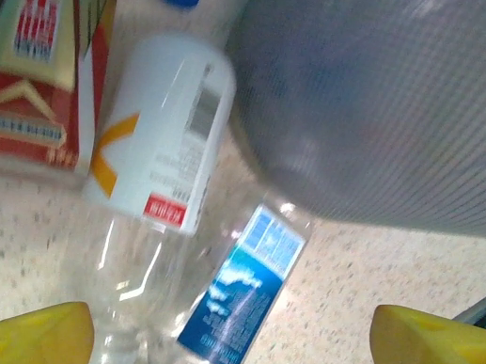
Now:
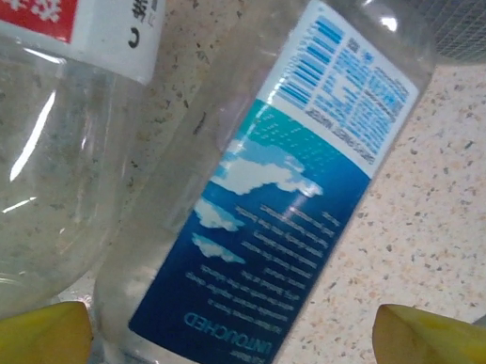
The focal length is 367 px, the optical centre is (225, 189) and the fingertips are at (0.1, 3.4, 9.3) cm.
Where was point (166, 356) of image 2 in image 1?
[190, 356]
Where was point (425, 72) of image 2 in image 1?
[308, 234]
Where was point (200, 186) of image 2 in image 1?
[210, 280]
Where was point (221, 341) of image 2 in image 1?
[215, 352]
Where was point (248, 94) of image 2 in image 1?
[231, 243]
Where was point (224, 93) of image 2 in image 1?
[220, 240]
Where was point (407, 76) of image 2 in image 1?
[298, 236]
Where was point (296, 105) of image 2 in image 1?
[251, 248]
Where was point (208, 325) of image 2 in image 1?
[211, 342]
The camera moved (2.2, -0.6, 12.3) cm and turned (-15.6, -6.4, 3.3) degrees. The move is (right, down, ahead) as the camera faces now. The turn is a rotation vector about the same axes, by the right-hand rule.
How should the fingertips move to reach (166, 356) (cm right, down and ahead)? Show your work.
In image 1: (190, 356)
Lens distortion: small
Corrected for the turn = (190, 356) rotated by (15.6, 6.4, -3.3) degrees = (239, 246)
Disparity in y = 246 − 356 = -110 px
Pixels from centre = 246 − 189 = 57 px
Depth = (focal length × move down − pixels from centre × move ahead) / disparity = (367 × (-0.6) − 57 × 12.3) / (-110) = (-220.2 − 701.1) / (-110) = -921.3 / (-110) = 8.4 cm
Right of the camera = (x − centre x) × depth / focal length = (166 − 225) × 8.4 / 367 = -1.4 cm
Down from the camera = (y − centre y) × depth / focal length = (356 − 189) × 8.4 / 367 = 3.8 cm
Offset = (right, down, depth) − fingertips = (-1.4, 3.8, 8.4) − (0.1, 3.4, 9.3) = (-1.5, 0.4, -0.9) cm
Between the fingers? yes
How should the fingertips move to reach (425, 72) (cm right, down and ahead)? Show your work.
In image 1: (308, 234)
Lens distortion: small
Corrected for the turn = (308, 234) rotated by (15.6, 6.4, -3.3) degrees = (353, 127)
Disparity in x = 353 − 425 = -72 px
Pixels from centre = 353 − 225 = 128 px
Depth = (focal length × move right − pixels from centre × move ahead) / disparity = (367 × 2.2 − 128 × 12.3) / (-72) = (807.4 − 1574.4) / (-72) = -767 / (-72) = 10.7 cm
Right of the camera = (x − centre x) × depth / focal length = (425 − 225) × 10.7 / 367 = 5.8 cm
Down from the camera = (y − centre y) × depth / focal length = (72 − 189) × 10.7 / 367 = -3.4 cm
Offset = (right, down, depth) − fingertips = (5.8, -3.4, 10.7) − (0.1, 3.4, 9.3) = (5.7, -6.8, 1.4) cm
Between the fingers? no
